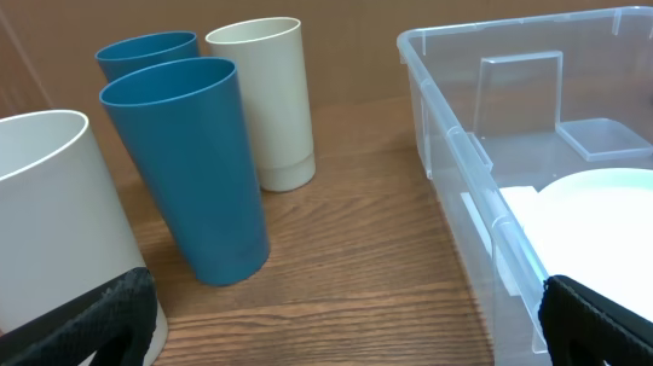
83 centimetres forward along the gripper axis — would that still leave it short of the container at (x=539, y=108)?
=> nope
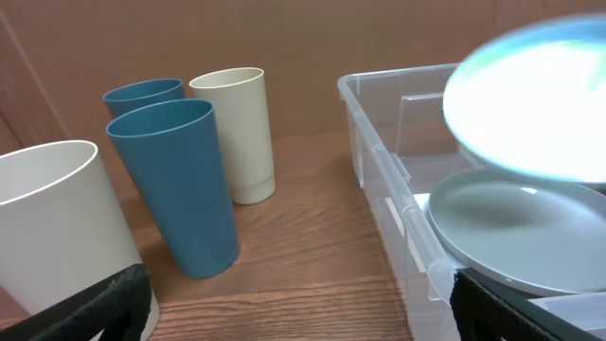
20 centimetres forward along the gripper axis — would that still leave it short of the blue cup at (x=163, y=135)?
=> nope
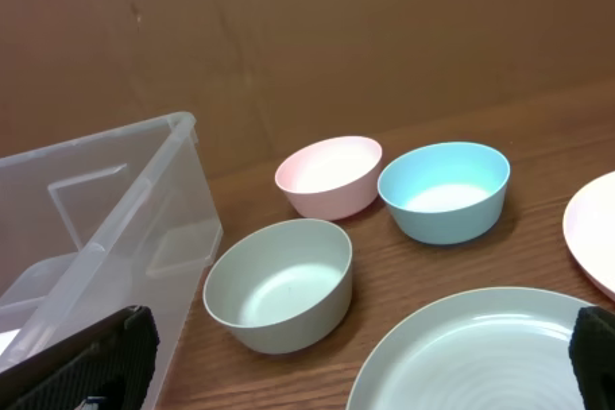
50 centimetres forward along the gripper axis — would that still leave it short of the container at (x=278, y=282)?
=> nope
